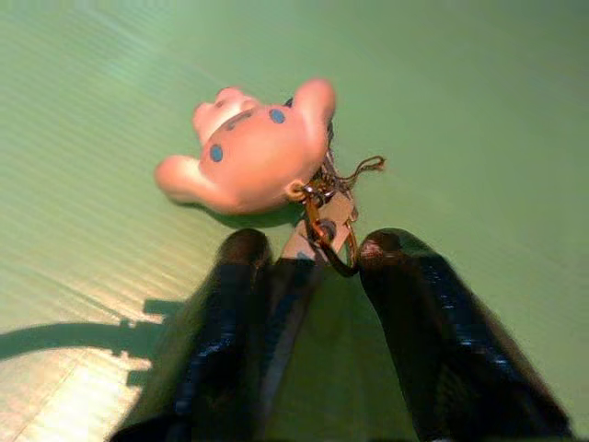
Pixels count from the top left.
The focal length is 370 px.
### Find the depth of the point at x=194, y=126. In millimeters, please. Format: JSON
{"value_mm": 128}

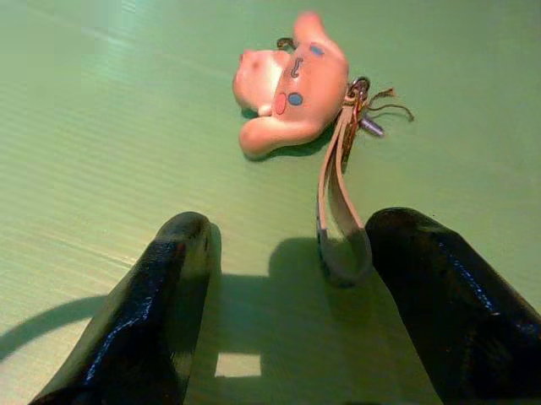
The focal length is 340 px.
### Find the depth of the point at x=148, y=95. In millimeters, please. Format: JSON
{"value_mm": 138}

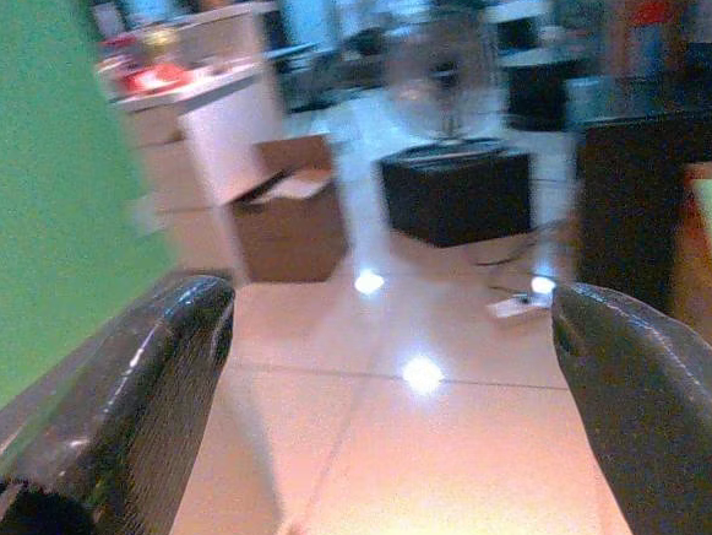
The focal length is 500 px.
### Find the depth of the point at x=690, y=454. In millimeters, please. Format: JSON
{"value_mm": 64}

